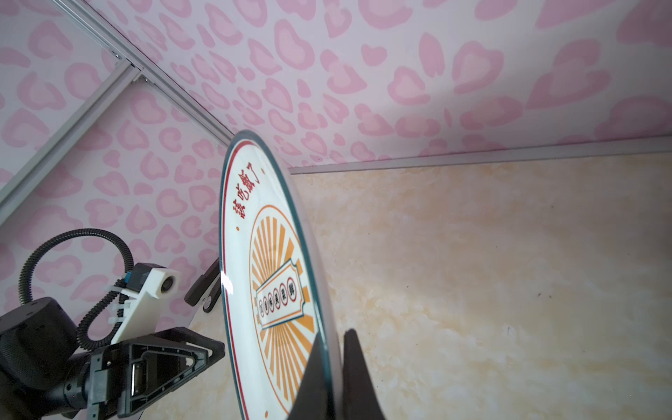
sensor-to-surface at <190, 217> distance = 66.4 cm
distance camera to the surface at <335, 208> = 49.7 cm
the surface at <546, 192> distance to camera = 29.1 cm
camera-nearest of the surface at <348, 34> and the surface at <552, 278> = the surface at <552, 278>
